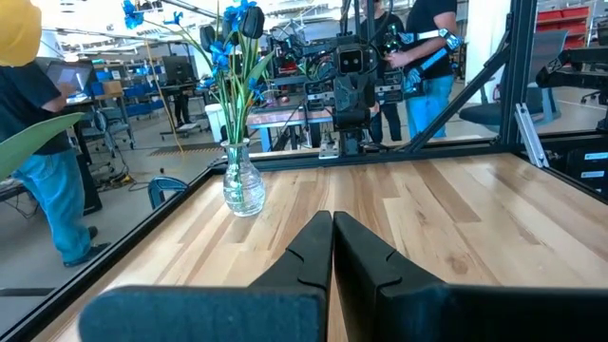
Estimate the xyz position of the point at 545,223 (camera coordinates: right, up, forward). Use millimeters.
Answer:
(331, -69, 421)

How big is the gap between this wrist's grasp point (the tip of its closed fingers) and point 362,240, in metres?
0.029

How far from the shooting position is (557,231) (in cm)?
40.2

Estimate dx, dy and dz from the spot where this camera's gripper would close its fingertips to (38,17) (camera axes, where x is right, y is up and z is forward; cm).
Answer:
(-17.1, 11.3, 7.4)

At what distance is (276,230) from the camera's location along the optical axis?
498mm

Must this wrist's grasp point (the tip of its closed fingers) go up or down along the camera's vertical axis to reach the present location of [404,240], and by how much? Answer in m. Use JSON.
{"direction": "down", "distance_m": 0.074}

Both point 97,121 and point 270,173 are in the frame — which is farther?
point 97,121

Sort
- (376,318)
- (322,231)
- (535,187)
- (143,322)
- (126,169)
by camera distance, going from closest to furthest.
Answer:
(143,322) < (376,318) < (322,231) < (535,187) < (126,169)

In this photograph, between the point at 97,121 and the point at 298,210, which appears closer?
the point at 298,210

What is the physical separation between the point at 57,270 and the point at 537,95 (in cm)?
411.0

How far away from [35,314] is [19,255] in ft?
9.344

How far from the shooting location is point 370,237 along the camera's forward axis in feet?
0.268

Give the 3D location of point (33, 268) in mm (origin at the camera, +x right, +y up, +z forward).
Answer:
(-1952, -678, 2185)

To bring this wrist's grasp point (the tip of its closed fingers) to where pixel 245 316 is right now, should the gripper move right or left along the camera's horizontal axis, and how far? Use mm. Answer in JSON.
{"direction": "left", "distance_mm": 17}

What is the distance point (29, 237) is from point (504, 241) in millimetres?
3548

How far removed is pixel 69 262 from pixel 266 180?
2104 millimetres

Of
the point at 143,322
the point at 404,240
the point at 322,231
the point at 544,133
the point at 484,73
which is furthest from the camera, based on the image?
the point at 544,133

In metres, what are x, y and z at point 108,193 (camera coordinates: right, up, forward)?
(-2.208, -0.219, 3.420)

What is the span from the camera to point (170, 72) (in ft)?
15.888

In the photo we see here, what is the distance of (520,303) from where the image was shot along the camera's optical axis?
35mm

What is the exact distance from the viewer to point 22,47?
0.180 m

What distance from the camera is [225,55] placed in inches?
17.50

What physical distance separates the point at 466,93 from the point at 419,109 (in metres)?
1.384

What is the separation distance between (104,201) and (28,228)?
630mm

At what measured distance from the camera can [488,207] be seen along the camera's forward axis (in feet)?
1.585

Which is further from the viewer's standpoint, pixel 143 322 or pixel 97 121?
pixel 97 121

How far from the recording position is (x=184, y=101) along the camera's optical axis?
515.1 centimetres
